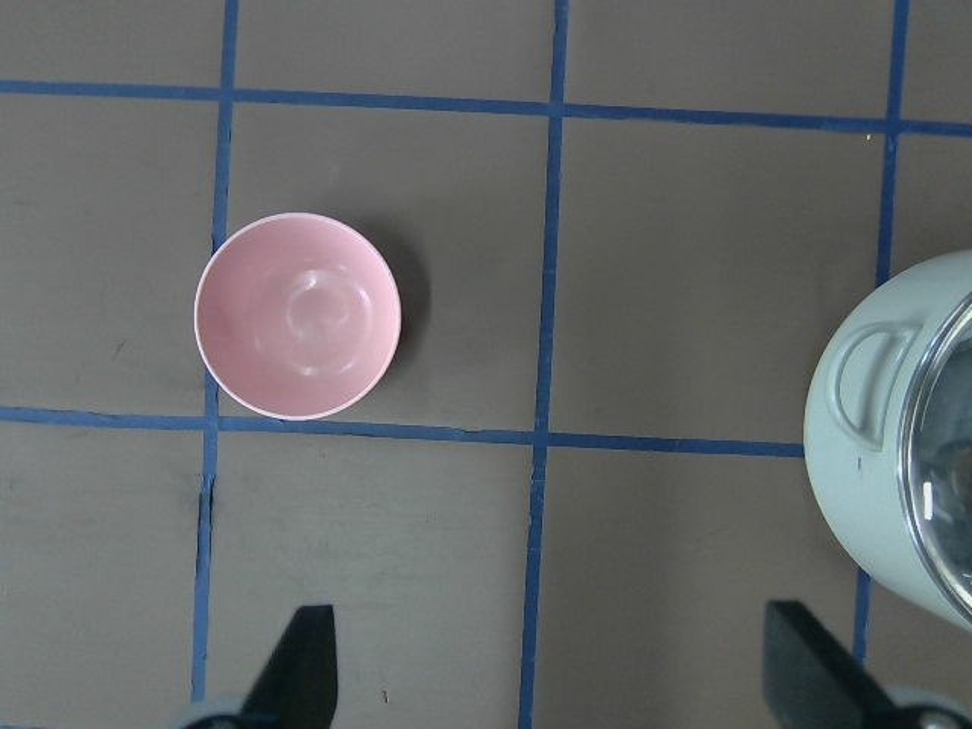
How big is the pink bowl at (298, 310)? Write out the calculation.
Physical size ≈ 13.4 cm
Edges: (297, 213), (297, 418)
Apparent size = 418 - 213 = 205 px
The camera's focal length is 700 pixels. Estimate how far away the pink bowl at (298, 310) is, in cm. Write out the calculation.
Depth = focal length × physical size / apparent size = 700 × 13.4 / 205 = 45.8 cm
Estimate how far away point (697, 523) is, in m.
0.51
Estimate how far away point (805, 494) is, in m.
0.51
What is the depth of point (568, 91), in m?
0.51
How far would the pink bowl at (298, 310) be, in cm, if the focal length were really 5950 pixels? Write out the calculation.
Depth = focal length × physical size / apparent size = 5950 × 13.4 / 205 = 388.9 cm
